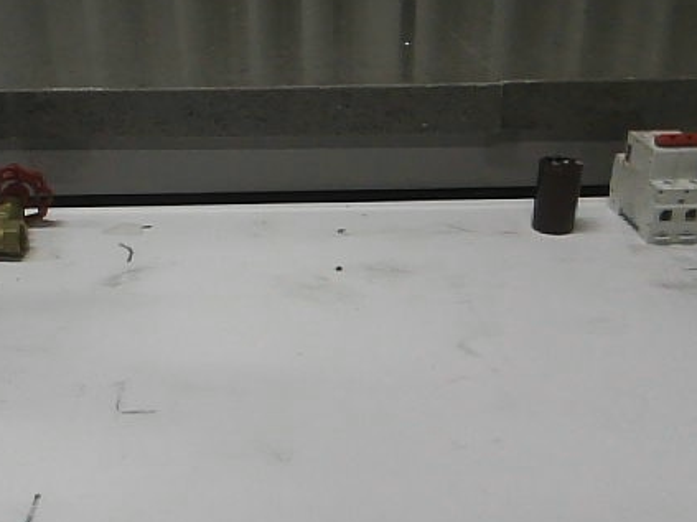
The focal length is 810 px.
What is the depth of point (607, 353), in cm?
44.9
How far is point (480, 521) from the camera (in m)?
0.332
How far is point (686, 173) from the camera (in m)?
0.564
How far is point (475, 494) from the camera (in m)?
0.347
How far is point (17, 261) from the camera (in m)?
0.560
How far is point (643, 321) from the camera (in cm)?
48.0
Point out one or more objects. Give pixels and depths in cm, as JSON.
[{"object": "grey stone counter slab", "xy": [383, 65], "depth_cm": 124.2}, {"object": "brass valve red handwheel", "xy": [15, 196], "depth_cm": 59.8}, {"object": "dark brown pipe coupling", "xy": [559, 178], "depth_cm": 57.4}]
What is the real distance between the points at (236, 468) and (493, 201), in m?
0.385
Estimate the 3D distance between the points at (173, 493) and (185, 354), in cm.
11.5
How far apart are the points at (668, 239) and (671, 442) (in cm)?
23.6
